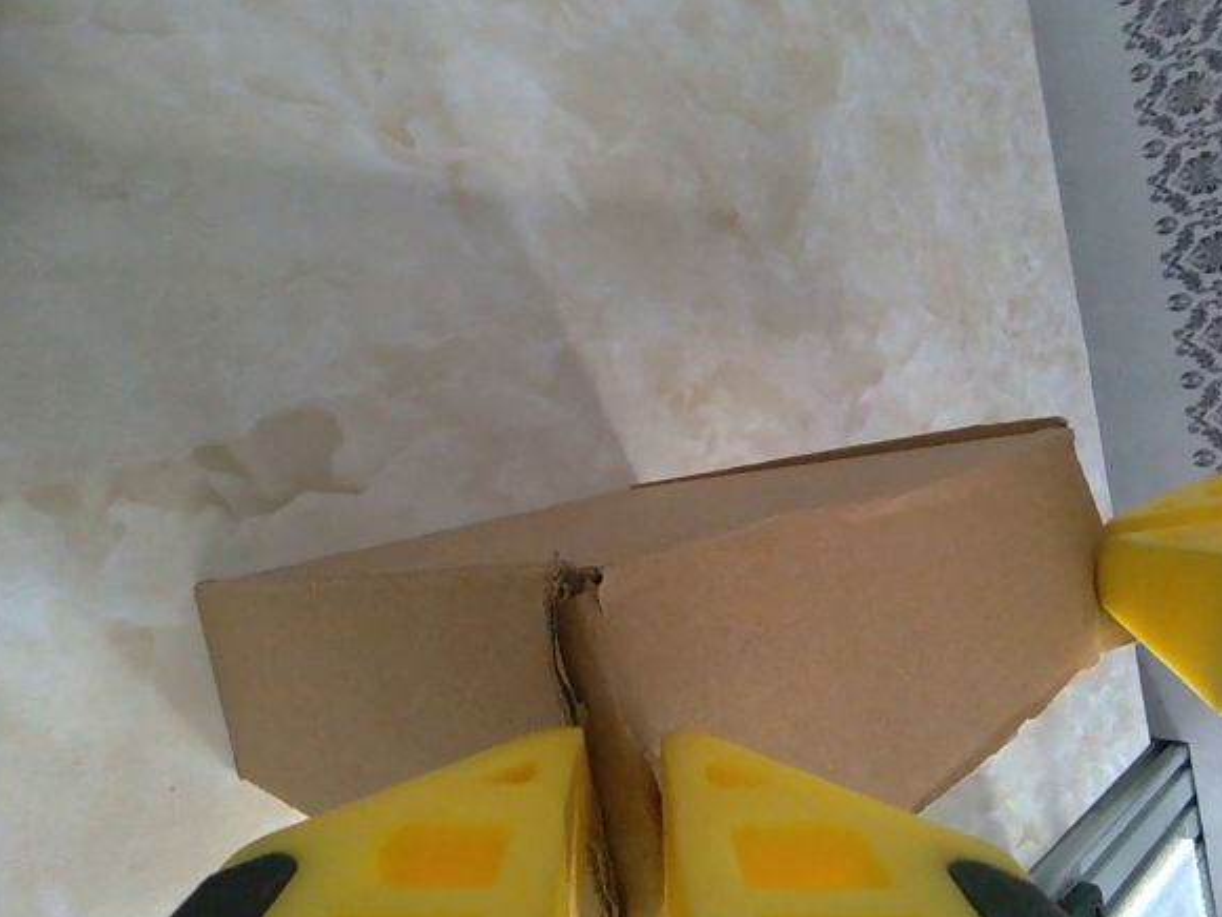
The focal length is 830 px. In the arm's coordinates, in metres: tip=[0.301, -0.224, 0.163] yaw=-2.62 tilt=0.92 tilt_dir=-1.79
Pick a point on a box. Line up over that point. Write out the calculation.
Box: at (859, 613)
Going straight down, the gripper lands at: (434, 734)
Error right in the picture ~ 0.045 m
Error up in the picture ~ 0.018 m
Picture right, in the arm's axes = (cos(yaw), sin(yaw)) = (cos(-2.62), sin(-2.62)) = (-0.867, -0.498)
Picture up, in the arm's axes = (-sin(yaw), cos(yaw)) = (0.498, -0.867)
Move = error right * picture right + error up * picture up = 0.045 * (-0.867, -0.498) + 0.018 * (0.498, -0.867) = (-0.030, -0.038) m
Goal = tip + move = (0.301, -0.224) + (-0.030, -0.038) = (0.271, -0.262) m
Length of the move = sqrt((-0.030)**2 + (-0.038)**2) = 0.048 m
Already lined up (within 0.02 m)? 0.048 >= 0.02, so no
